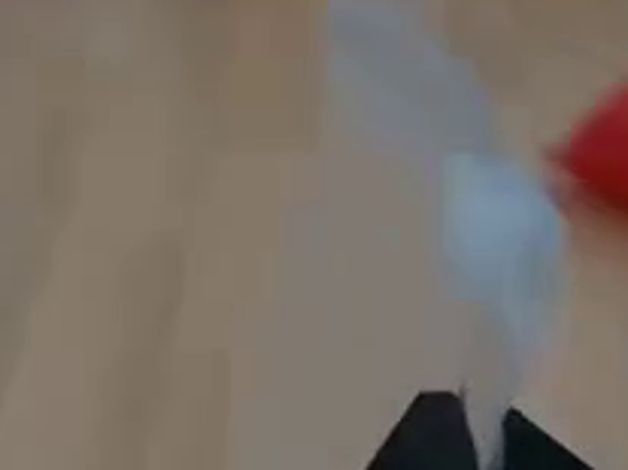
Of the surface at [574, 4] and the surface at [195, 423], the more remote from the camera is the surface at [574, 4].
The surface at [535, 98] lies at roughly 16.6 inches from the camera.
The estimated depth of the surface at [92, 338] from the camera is 11.7 inches.
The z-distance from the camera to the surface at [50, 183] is 13.6 inches.
